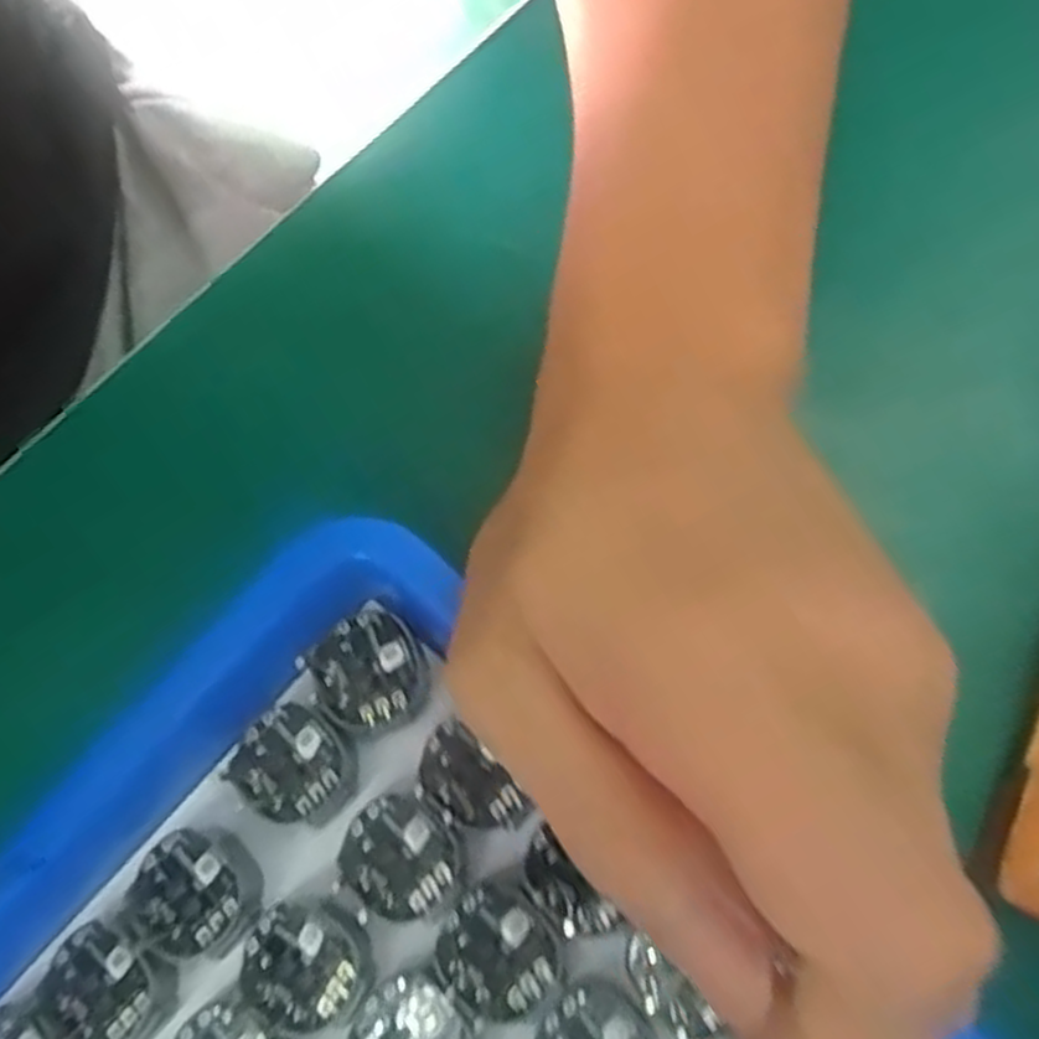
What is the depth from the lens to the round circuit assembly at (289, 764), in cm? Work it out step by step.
Edge pixels: (252, 724), (338, 811)
True size across the view ~ 2.8 cm
Size in the image = sqrt((338 - 252)**2 + (811 - 724)**2) = 122 px
Focal length ~ 940 px
Distance from the camera = focal length * true size / size in the image = 940 * 2.8 / 122 = 21.6 cm
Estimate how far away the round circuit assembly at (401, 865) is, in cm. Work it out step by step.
Edge pixels: (401, 792), (401, 922)
True size across the view ~ 2.9 cm
Size in the image = 922 - 792 = 130 px
Distance from the camera = focal length * true size / size in the image = 940 * 2.9 / 130 = 21.0 cm
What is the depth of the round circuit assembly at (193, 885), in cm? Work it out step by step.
Edge pixels: (126, 894), (262, 893)
True size across the view ~ 3.1 cm
Size in the image = sqrt((262 - 126)**2 + (894 - 893)**2) = 136 px
Distance from the camera = focal length * true size / size in the image = 940 * 3.1 / 136 = 21.4 cm
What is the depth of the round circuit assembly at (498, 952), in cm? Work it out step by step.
Edge pixels: (454, 909), (546, 997)
True size across the view ~ 2.7 cm
Size in the image = sqrt((546 - 454)**2 + (997 - 909)**2) = 127 px
Distance from the camera = focal length * true size / size in the image = 940 * 2.7 / 127 = 20.0 cm
